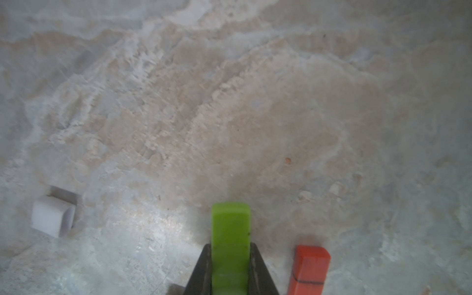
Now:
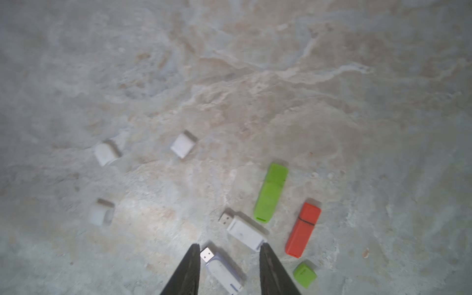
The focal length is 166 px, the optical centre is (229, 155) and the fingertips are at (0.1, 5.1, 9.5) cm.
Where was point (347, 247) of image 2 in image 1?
[391, 292]
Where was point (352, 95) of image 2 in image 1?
[349, 12]
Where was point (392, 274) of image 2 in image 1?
out of view
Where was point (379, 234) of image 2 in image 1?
[447, 261]
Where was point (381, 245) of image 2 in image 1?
[453, 276]
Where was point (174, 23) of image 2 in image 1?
out of view
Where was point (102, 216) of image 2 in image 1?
out of view
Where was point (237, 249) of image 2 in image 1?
out of view
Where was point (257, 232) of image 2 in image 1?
out of view
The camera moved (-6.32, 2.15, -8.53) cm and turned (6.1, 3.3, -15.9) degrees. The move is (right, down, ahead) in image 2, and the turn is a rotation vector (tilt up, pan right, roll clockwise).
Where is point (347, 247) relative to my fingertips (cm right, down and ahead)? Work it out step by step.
Match in image 1: (391, 292)
Lens distortion: small
With the camera's turn undone = (391, 292) rotated by (-6.1, -3.3, 15.9) degrees = (342, 359)
Disparity in y = 359 − 247 = 112 px
Pixels from centre = 359 − 155 = 204 px
Depth = (focal length × move down − pixels from centre × move ahead) / disparity = (166 × 2.15 − 204 × (-8.53)) / 112 = (356.9 − (-1740.12)) / 112 = 2097.02 / 112 = 18.7 cm
Right of the camera ≈ 13.4 cm
Down from the camera ≈ 9.6 cm
From the fingertips = (right, down, depth) − fingertips = (13.4, 9.6, 18.7) − (0.1, 5.1, 9.5) = (13.3, 4.5, 9.2) cm
Between the fingers? no
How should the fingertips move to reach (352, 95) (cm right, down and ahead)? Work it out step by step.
Match in image 1: (349, 12)
Lens distortion: small
With the camera's turn undone = (349, 12) rotated by (-6.1, -3.3, 15.9) degrees = (356, 77)
Disparity in y = 77 − 95 = -18 px
Pixels from centre = 77 − 155 = -78 px
Depth = (focal length × move down − pixels from centre × move ahead) / disparity = (166 × 2.15 − (-78) × (-8.53)) / (-18) = (356.9 − 665.34) / (-18) = -308.44 / (-18) = 17.1 cm
Right of the camera ≈ 12.8 cm
Down from the camera ≈ -5.8 cm
From the fingertips = (right, down, depth) − fingertips = (12.8, -5.8, 17.1) − (0.1, 5.1, 9.5) = (12.7, -10.9, 7.6) cm
Between the fingers? no
